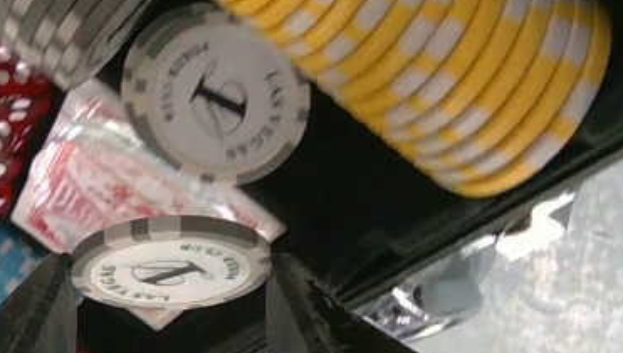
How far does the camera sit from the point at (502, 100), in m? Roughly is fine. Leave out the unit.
0.11
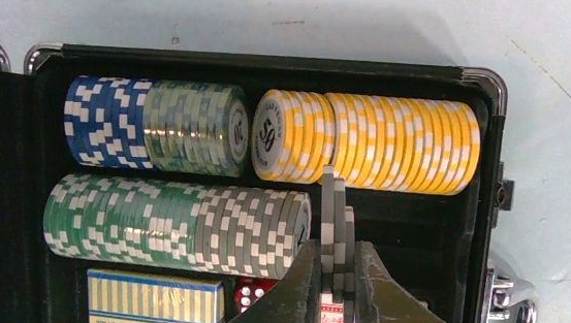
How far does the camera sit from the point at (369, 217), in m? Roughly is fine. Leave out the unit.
0.21
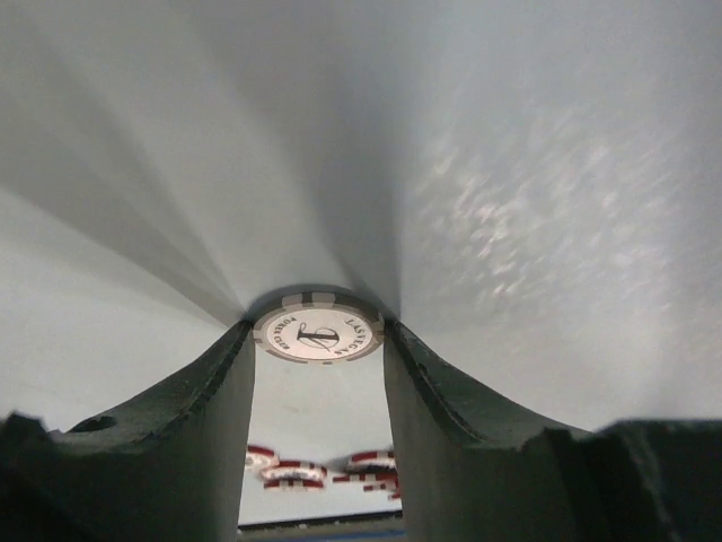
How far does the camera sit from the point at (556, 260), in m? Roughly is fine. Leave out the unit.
0.13
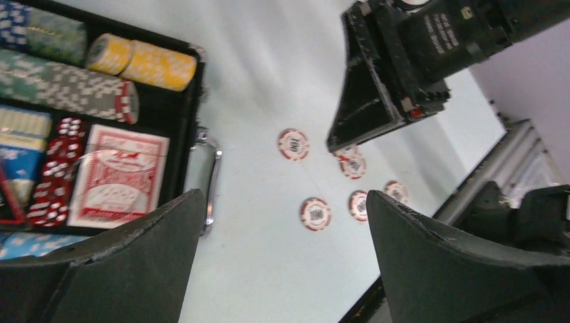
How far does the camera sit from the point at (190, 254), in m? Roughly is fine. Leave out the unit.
0.13
